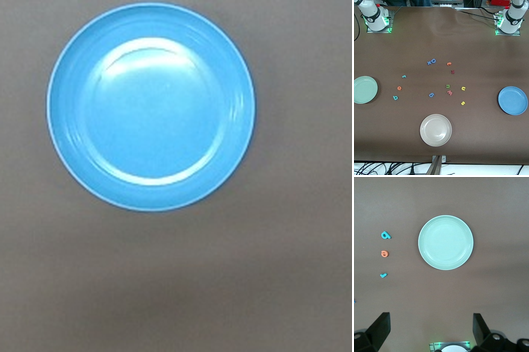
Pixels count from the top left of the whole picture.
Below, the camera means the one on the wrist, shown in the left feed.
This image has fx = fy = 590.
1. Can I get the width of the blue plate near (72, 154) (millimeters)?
Approximately 198 millimeters.
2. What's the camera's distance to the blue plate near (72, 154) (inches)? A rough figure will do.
The blue plate near (72, 154) sits about 23 inches away.
